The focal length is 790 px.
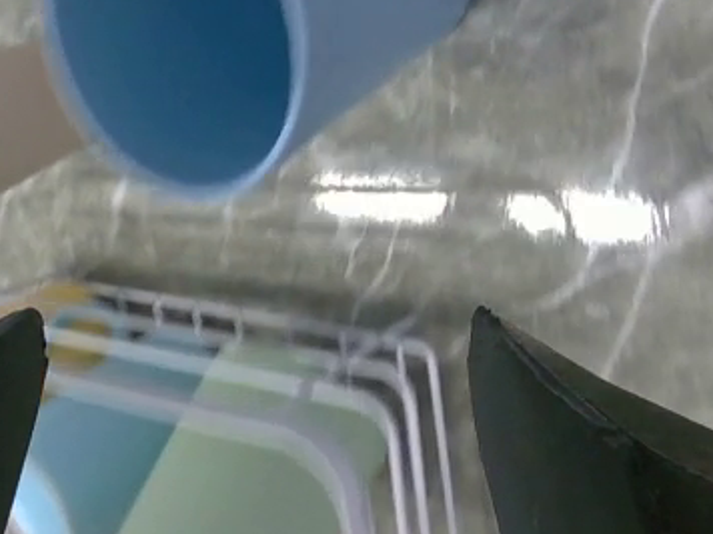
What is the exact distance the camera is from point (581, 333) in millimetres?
311

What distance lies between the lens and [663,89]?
0.26 meters

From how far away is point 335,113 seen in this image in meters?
0.20

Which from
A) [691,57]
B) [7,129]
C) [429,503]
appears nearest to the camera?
[691,57]

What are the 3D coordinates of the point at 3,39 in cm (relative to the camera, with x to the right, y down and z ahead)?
(-19.7, -12.7, 41.6)

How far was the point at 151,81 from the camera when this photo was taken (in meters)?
0.23

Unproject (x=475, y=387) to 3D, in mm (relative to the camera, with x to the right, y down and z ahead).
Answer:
(21, 22, 148)

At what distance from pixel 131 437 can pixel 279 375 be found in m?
0.10

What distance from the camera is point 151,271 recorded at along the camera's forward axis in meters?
0.43

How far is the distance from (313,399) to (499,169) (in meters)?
0.11

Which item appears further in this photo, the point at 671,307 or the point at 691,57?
the point at 671,307

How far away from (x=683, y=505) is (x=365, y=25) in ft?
0.49

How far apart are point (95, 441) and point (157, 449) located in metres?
0.03

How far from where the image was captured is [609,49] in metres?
0.26

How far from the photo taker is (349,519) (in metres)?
0.25

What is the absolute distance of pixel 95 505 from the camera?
0.33 m

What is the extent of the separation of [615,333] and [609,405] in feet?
0.70

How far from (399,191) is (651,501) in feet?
0.83

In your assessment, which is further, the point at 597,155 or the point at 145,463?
the point at 145,463

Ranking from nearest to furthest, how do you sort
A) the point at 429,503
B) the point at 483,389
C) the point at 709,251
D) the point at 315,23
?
the point at 483,389 < the point at 315,23 < the point at 709,251 < the point at 429,503

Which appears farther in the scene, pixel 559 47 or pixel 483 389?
pixel 559 47

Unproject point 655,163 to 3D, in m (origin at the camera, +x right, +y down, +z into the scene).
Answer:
(0.099, -0.035, 0.271)

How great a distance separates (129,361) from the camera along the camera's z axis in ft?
1.19
